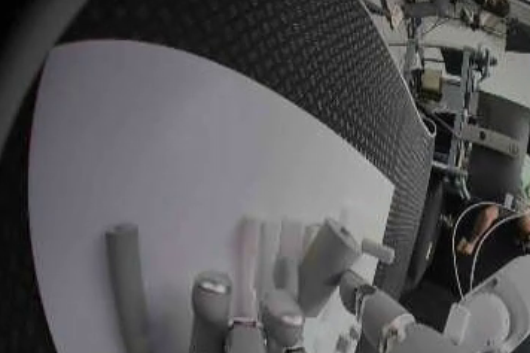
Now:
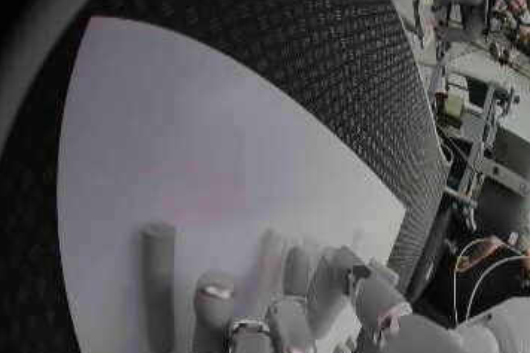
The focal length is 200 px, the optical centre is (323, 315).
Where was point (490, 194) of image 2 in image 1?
[479, 160]
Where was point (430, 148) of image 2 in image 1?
[413, 124]
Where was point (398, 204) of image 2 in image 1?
[386, 182]
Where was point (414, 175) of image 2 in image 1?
[399, 151]
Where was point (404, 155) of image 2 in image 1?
[386, 134]
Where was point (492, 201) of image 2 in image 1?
[482, 167]
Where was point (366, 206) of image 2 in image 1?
[353, 186]
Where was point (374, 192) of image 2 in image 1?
[359, 171]
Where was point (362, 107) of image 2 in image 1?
[335, 88]
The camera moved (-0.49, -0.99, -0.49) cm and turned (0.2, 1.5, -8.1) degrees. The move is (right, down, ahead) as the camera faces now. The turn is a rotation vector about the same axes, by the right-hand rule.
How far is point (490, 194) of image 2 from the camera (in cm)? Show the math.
Match in image 1: (479, 160)
Lens distortion: too large to triangulate
Depth ≈ 84.0 cm
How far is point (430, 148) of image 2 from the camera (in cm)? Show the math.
Match in image 1: (413, 124)
Lens distortion: too large to triangulate
Depth ≈ 29.3 cm
